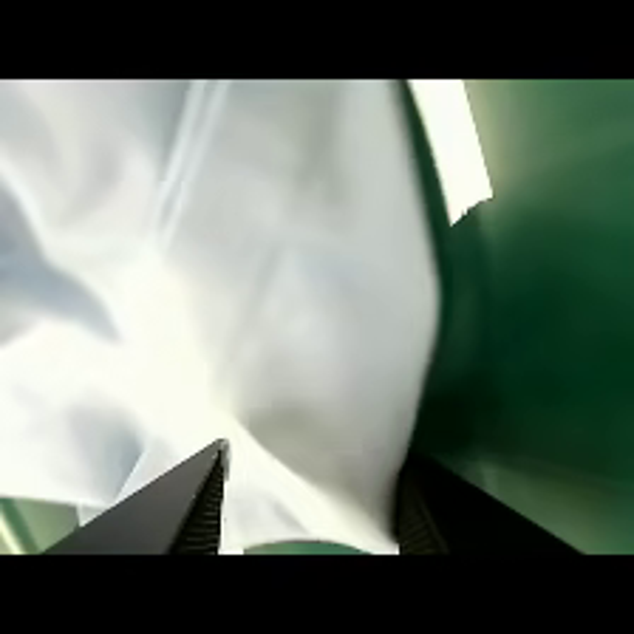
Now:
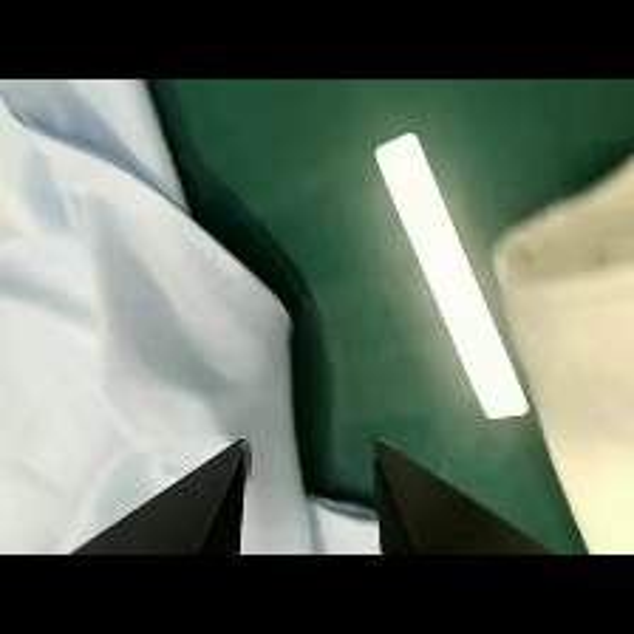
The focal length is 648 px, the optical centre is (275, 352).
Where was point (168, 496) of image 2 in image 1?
on the gripper
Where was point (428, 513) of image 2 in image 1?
on the gripper
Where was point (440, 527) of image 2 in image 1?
on the gripper
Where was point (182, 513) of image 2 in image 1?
on the gripper
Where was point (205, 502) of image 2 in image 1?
on the gripper
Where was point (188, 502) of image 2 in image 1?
on the gripper
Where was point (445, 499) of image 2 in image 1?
on the gripper
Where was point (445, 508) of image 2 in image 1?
on the gripper
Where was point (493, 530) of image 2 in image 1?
on the gripper
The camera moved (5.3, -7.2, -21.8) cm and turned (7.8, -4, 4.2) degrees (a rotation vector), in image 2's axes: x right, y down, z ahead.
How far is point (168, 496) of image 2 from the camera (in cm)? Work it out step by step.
In image 1: it moves with the camera, so can't triangulate
Depth ≈ 13.0 cm
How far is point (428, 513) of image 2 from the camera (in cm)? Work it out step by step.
In image 1: it moves with the camera, so can't triangulate
Depth ≈ 11.9 cm
